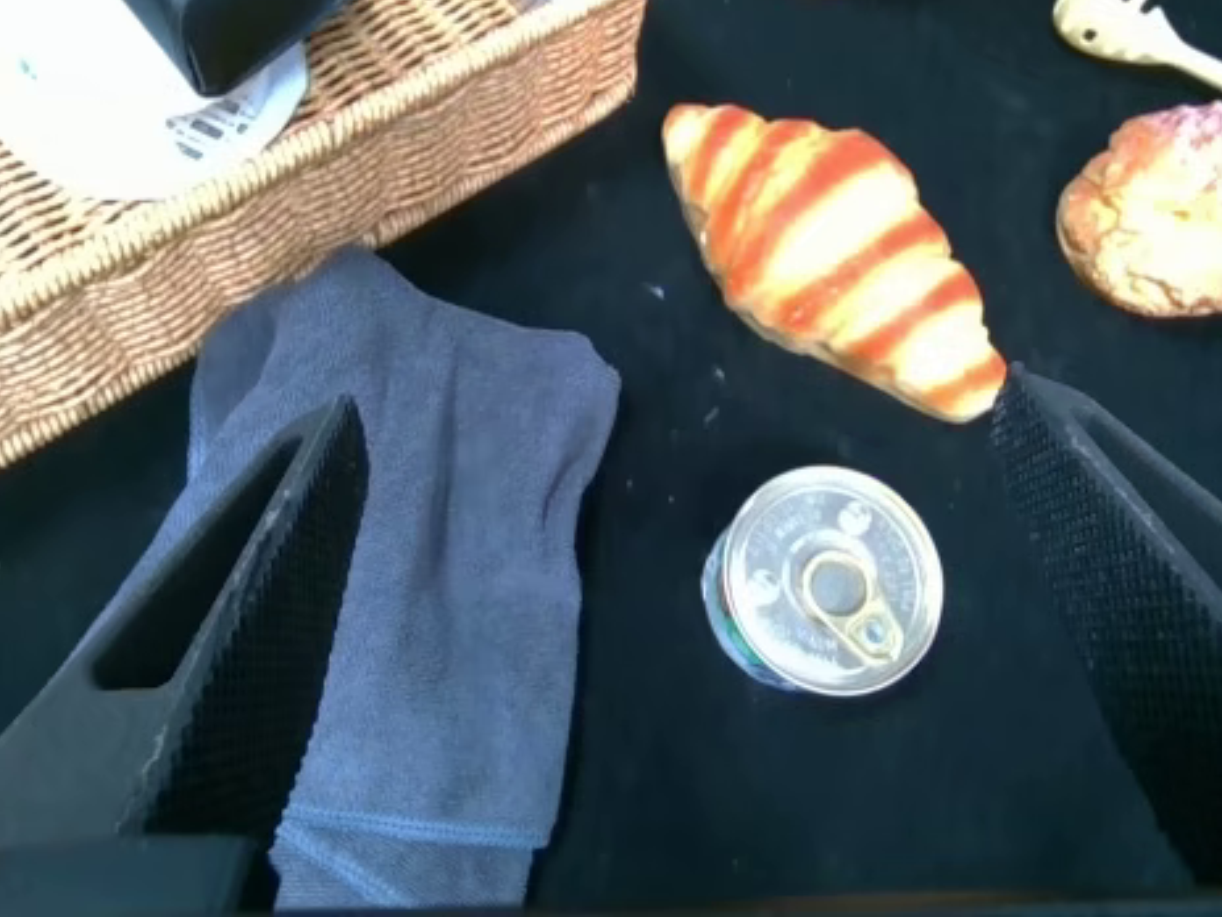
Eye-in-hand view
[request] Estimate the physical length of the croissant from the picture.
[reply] 12.4 centimeters
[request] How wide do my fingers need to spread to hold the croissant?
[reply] 7.2 centimeters
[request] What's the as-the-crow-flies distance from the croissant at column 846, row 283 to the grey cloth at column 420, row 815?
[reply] 20.8 centimeters
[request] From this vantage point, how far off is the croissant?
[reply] 28.2 centimeters
